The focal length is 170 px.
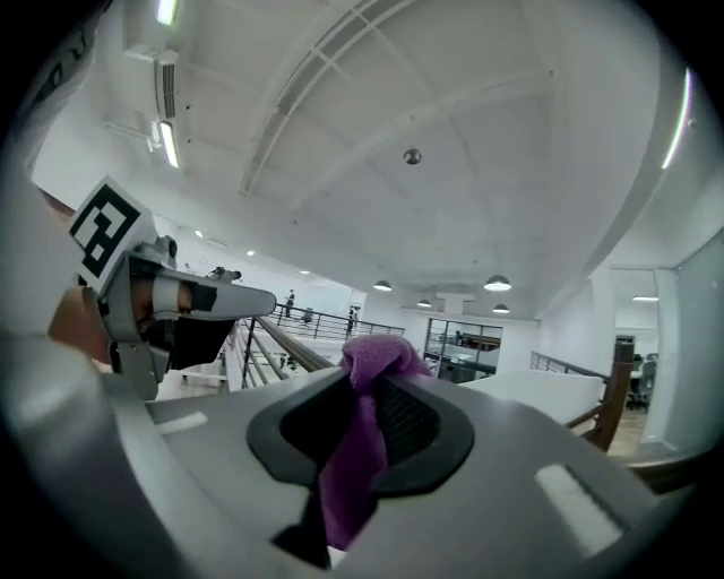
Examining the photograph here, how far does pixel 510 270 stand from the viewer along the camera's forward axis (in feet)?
13.275

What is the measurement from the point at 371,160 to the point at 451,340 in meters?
7.284

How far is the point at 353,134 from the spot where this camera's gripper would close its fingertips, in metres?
2.719

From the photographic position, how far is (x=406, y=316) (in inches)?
318.76

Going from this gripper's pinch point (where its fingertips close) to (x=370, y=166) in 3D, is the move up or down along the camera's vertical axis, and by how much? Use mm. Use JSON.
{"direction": "up", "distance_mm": 1981}

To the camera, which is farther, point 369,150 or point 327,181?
point 327,181

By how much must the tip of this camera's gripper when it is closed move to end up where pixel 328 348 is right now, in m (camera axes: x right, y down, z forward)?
(-1.178, 1.969, 4.915)

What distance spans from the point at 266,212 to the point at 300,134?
232.0 cm

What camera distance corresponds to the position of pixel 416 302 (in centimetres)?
767.0

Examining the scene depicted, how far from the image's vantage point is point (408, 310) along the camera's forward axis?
26.077ft

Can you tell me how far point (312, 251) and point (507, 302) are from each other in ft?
22.068

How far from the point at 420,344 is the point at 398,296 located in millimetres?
2432

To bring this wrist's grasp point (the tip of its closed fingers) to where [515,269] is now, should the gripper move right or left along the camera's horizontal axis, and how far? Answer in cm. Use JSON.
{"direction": "right", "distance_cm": 425.8}

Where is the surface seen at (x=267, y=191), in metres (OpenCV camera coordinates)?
(-2.227, -2.083, 3.212)

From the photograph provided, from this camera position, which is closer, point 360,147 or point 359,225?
point 360,147

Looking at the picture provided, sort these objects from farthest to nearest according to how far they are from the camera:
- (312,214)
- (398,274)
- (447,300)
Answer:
(398,274) → (447,300) → (312,214)

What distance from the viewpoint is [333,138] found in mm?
1946

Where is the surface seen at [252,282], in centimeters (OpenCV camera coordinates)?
(-512.7, -9.2, 679.6)

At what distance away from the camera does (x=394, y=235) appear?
433.0 cm

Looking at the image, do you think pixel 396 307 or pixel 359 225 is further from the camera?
pixel 396 307

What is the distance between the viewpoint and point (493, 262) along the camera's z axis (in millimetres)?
4017

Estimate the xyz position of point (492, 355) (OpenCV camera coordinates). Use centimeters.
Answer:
(488.3, 277.6, 538.9)

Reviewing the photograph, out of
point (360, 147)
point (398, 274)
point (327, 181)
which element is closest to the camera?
point (360, 147)

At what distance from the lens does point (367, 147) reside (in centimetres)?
202.8

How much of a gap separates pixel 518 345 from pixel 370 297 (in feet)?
19.179

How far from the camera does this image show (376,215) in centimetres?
373.4

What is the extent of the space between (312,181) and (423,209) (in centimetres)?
225.5
